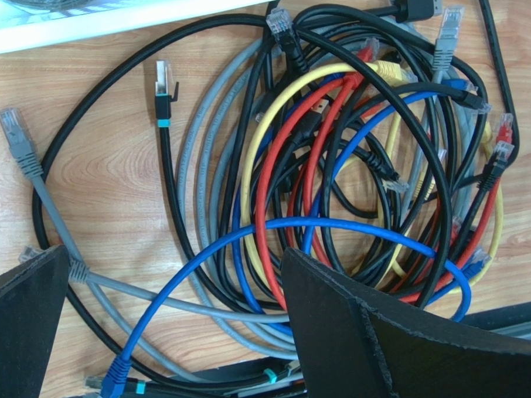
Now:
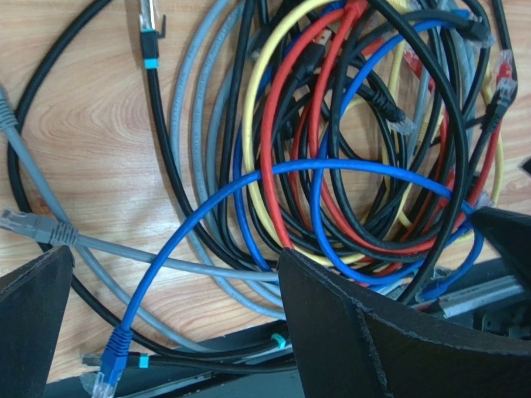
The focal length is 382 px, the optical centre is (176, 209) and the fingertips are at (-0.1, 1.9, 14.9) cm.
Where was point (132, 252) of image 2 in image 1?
[136, 290]
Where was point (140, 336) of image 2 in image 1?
[139, 364]
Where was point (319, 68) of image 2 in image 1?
[317, 132]
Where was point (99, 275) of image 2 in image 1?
[105, 306]
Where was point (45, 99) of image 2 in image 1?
[68, 150]
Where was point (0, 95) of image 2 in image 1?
[30, 149]
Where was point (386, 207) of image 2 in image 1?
[378, 258]
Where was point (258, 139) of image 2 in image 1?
[255, 196]
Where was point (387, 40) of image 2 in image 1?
[387, 104]
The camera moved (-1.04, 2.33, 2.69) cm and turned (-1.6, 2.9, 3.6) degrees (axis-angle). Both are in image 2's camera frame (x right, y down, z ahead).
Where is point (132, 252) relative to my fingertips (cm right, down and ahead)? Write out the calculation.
In image 1: (136, 290)
Lens distortion: small
With the camera's turn undone = (136, 290) rotated by (1.6, -2.9, -3.6) degrees = (121, 282)
Shift in y = 282 − 252 = 30 px
Pixels from centre = 282 − 209 = 73 px
Depth = (focal length × move down − pixels from centre × move ahead) ÷ shift = (382 × 2.33 − 73 × 2.69) ÷ 30 = (890.06 − 196.37) ÷ 30 = 693.69 ÷ 30 = 23.1 cm
Right of the camera = (x − centre x) × depth ÷ focal length = (132 − 176) × 23.1 ÷ 382 = -2.7 cm
Down from the camera = (y − centre y) × depth ÷ focal length = (252 − 209) × 23.1 ÷ 382 = 2.6 cm
Offset = (right, down, depth) − fingertips = (-2.7, 2.6, 23.1) − (-0.1, 1.9, 14.9) = (-2.6, 0.7, 8.2) cm
Between the fingers? no
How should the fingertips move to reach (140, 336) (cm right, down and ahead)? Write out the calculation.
In image 1: (139, 364)
Lens distortion: small
With the camera's turn undone = (139, 364) rotated by (1.6, -2.9, -3.6) degrees = (129, 355)
Shift in y = 355 − 336 = 19 px
Pixels from centre = 355 − 209 = 146 px
Depth = (focal length × move down − pixels from centre × move ahead) ÷ shift = (382 × 2.33 − 146 × 2.69) ÷ 19 = (890.06 − 392.74) ÷ 19 = 497.32 ÷ 19 = 26.2 cm
Right of the camera = (x − centre x) × depth ÷ focal length = (140 − 176) × 26.2 ÷ 382 = -2.5 cm
Down from the camera = (y − centre y) × depth ÷ focal length = (336 − 209) × 26.2 ÷ 382 = 8.7 cm
Offset = (right, down, depth) − fingertips = (-2.5, 8.7, 26.2) − (-0.1, 1.9, 14.9) = (-2.4, 6.8, 11.3) cm
Between the fingers? no
